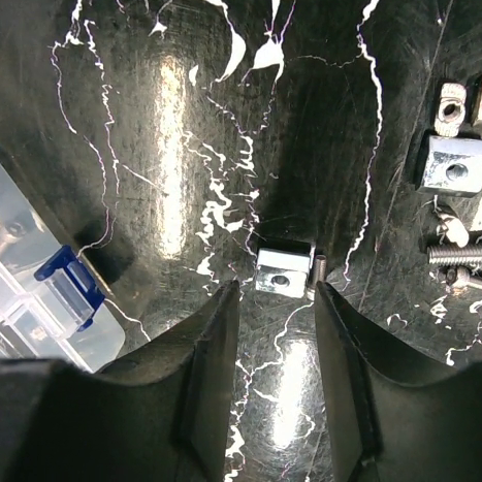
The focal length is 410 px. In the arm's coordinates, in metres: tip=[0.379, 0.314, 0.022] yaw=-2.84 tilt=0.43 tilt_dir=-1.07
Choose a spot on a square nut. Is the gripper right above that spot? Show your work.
Square nut: at (456, 166)
Spot straight below the gripper: (278, 278)
Error right in the image ≈ 0.059 m
Error up in the image ≈ 0.047 m
Image right, in the arm's axes = (cos(yaw), sin(yaw)) = (cos(-2.84), sin(-2.84)) = (-0.955, -0.297)
Image up, in the arm's axes = (-sin(yaw), cos(yaw)) = (0.297, -0.955)
Move = error right * image right + error up * image up = 0.059 * (-0.955, -0.297) + 0.047 * (0.297, -0.955) = (-0.042, -0.062) m
New position = tip + move = (0.379, 0.314) + (-0.042, -0.062) = (0.337, 0.252) m
Length of the move = sqrt((-0.042)^2 + (-0.062)^2) = 0.075 m
Lined up (within 0.02 m)? 0.075 >= 0.02, so no
